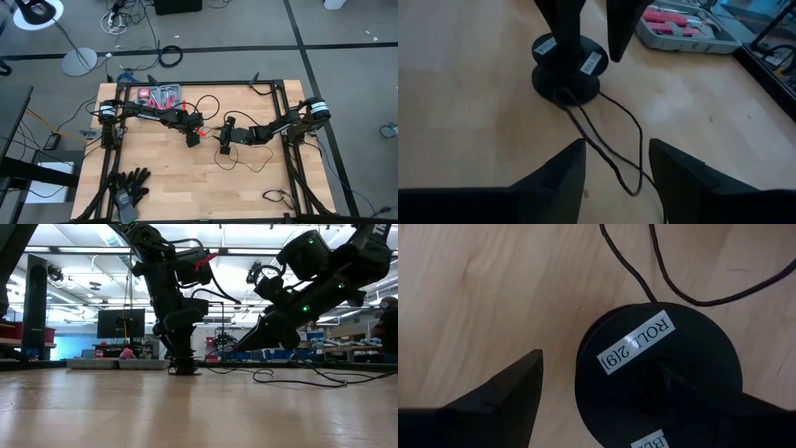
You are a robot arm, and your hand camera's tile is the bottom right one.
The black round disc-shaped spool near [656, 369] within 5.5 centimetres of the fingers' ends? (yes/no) yes
